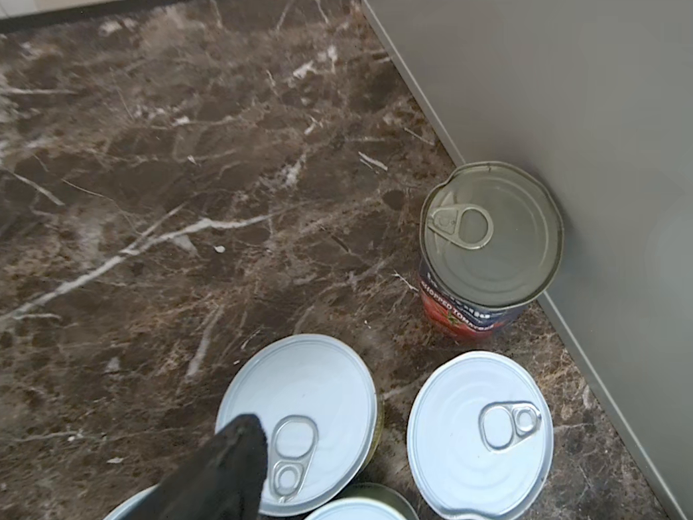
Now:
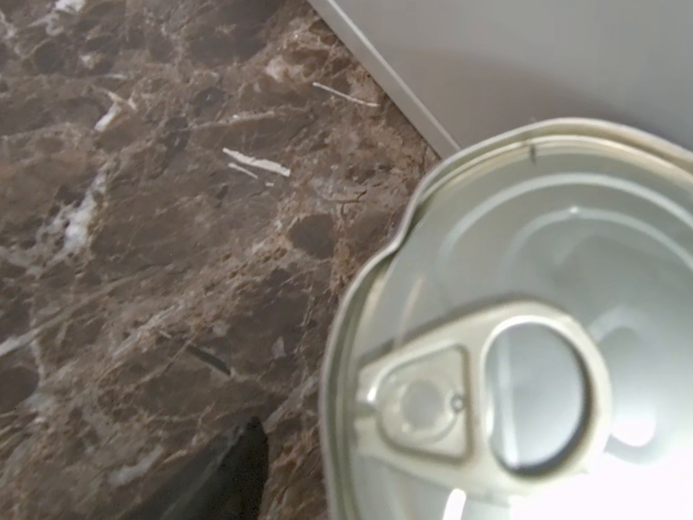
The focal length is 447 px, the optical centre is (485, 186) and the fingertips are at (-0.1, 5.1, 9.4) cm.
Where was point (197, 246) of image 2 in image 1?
[341, 193]
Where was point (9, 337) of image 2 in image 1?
[260, 215]
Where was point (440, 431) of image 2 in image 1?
[447, 227]
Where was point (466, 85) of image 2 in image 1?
[474, 132]
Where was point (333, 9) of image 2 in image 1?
[419, 92]
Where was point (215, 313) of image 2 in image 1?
[345, 224]
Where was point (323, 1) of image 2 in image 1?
[415, 87]
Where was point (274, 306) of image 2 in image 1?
[371, 226]
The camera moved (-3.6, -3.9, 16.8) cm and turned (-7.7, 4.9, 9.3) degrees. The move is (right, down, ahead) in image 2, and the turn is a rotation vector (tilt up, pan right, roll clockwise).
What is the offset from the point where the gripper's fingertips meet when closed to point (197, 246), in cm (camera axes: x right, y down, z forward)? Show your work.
In image 1: (341, 193)
Lens distortion: small
With the camera's turn undone = (341, 193) rotated by (7.7, -4.9, -9.3) degrees = (295, 159)
Parallax in x = 295 - 197 = 98 px
Pixels from centre = 295 - 485 = -190 px
Depth = (focal length * move right - pixels from centre * move ahead) / parallax = (447 * (-3.6) - (-190) * 16.8) / 98 = (-1609.2 - (-3192)) / 98 = 1582.8 / 98 = 16.2 cm
Right of the camera ~ -10.5 cm
Down from the camera ~ 2.0 cm
Offset = (right, down, depth) - fingertips = (-10.5, 2.0, 16.2) - (-0.1, 5.1, 9.4) = (-10.4, -3.1, 6.8) cm
Between the fingers? no
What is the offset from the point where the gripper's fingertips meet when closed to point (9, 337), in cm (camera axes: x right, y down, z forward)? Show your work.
In image 1: (260, 215)
Lens distortion: small
With the camera's turn undone = (260, 215) rotated by (7.7, -4.9, -9.3) degrees = (214, 196)
Parallax in x = 214 - 9 = 205 px
Pixels from centre = 214 - 485 = -271 px
Depth = (focal length * move right - pixels from centre * move ahead) / parallax = (447 * (-3.6) - (-271) * 16.8) / 205 = (-1609.2 - (-4552.8)) / 205 = 2943.6 / 205 = 14.4 cm
Right of the camera ~ -15.4 cm
Down from the camera ~ 4.5 cm
Offset = (right, down, depth) - fingertips = (-15.4, 4.5, 14.4) - (-0.1, 5.1, 9.4) = (-15.3, -0.6, 5.0) cm
Between the fingers? no
